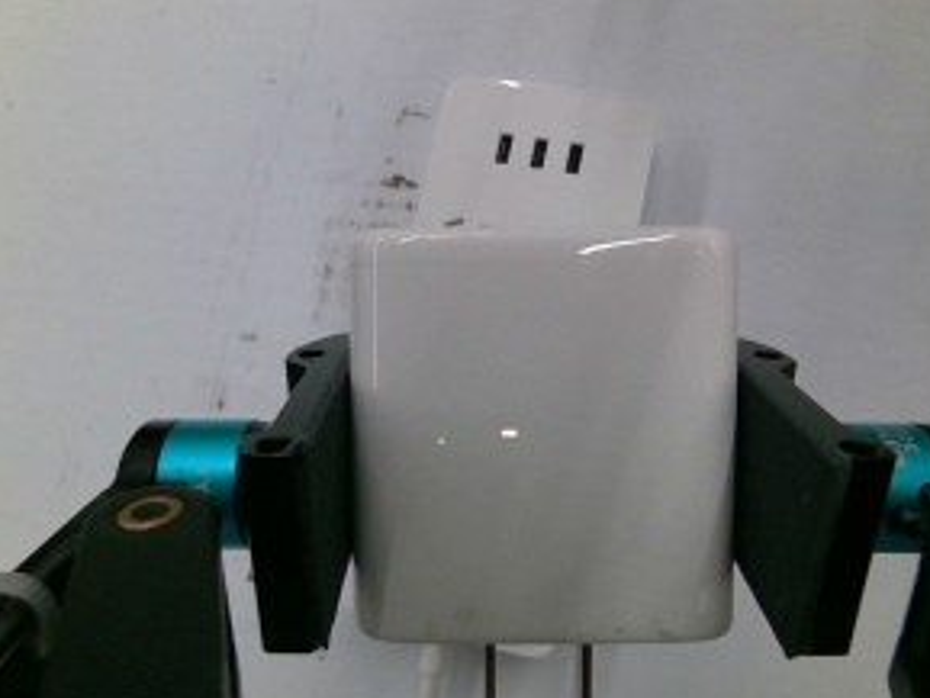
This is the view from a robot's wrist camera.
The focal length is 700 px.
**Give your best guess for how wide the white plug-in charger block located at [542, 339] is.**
Approximately 4.0 cm.

